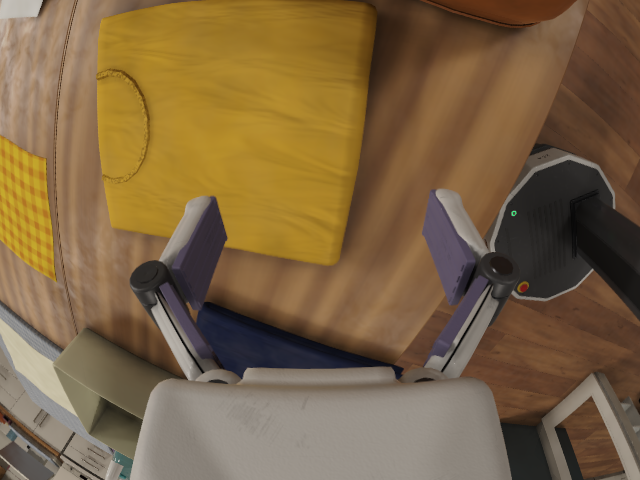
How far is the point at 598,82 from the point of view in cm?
80.1

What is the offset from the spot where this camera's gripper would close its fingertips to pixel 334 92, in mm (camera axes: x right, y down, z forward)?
(9, -99, 81)

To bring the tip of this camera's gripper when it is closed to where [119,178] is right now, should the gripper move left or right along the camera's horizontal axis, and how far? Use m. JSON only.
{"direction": "left", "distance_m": 0.201}

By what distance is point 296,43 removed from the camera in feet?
0.664

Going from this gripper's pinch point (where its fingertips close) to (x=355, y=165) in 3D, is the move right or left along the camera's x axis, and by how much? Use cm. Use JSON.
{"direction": "right", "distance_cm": 2.7}

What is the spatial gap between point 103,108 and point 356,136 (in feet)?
0.795

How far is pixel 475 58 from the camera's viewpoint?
208 millimetres

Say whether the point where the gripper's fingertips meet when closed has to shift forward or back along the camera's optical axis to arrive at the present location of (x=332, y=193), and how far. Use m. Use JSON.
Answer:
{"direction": "forward", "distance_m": 0.117}

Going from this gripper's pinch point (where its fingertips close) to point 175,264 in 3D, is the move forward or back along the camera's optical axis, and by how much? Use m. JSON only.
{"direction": "back", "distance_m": 0.036}

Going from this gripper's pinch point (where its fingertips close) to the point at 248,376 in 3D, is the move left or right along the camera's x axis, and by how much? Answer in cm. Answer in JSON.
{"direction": "left", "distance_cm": 1.6}

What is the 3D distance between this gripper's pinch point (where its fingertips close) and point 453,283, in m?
0.061

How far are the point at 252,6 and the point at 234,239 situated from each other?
20.2 cm

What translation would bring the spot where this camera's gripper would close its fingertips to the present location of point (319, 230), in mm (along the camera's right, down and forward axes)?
(-2, 2, 133)

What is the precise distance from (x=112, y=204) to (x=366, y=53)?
28.6 cm

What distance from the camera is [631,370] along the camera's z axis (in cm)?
146.4

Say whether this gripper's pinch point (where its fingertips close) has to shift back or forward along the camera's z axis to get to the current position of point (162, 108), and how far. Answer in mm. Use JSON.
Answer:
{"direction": "forward", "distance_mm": 99}

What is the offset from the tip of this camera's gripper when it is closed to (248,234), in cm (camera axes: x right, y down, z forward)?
(-6.6, 0.5, 14.4)

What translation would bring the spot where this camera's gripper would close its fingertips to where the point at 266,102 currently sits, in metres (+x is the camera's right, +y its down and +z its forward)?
(-0.042, -0.095, 0.089)

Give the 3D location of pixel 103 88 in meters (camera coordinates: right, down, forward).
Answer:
(-0.207, -0.145, 0.229)

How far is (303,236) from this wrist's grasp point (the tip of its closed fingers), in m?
0.138
